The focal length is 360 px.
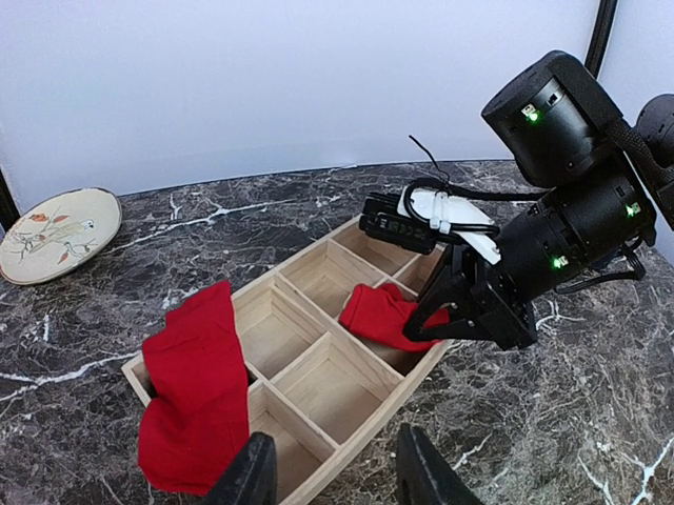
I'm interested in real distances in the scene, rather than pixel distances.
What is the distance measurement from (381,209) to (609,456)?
1.066ft

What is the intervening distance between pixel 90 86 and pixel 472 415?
2.017 ft

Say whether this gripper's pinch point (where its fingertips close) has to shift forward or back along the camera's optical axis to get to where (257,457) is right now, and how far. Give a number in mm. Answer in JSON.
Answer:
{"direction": "back", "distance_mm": 18}

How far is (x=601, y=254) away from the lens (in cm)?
18.1

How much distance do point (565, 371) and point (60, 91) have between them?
28.94 inches

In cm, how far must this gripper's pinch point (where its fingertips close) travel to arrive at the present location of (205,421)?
15.3

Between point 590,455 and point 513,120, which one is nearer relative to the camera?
point 513,120

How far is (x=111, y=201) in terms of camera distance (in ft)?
1.446

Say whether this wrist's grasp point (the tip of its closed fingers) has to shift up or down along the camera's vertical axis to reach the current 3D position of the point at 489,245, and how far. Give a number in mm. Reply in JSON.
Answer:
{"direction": "up", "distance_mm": 57}

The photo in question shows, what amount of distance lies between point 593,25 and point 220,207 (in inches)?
34.60

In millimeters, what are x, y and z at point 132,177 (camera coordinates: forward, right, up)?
(514, -314, 123)

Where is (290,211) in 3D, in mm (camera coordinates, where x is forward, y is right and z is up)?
(489, -52, 57)

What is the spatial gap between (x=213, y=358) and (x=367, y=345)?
0.126m

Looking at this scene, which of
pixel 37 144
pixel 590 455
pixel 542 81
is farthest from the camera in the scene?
pixel 37 144

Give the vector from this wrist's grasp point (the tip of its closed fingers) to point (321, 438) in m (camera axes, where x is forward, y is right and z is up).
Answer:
(0.126, -0.006, -0.069)

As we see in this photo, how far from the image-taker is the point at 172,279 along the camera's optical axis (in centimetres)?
38.0

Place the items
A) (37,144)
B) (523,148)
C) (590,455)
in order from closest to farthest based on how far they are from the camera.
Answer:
(523,148)
(590,455)
(37,144)

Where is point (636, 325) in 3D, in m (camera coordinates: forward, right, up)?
(0.360, 0.419, -0.097)

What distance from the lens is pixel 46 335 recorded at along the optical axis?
0.301 meters

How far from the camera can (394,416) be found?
28.0cm

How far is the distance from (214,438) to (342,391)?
12.3 cm

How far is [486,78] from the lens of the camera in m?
0.580

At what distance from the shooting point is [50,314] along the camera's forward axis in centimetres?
32.2

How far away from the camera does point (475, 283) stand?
205mm

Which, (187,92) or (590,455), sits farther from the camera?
(187,92)

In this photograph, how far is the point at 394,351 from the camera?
29.9 centimetres

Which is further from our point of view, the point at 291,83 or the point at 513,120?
the point at 291,83
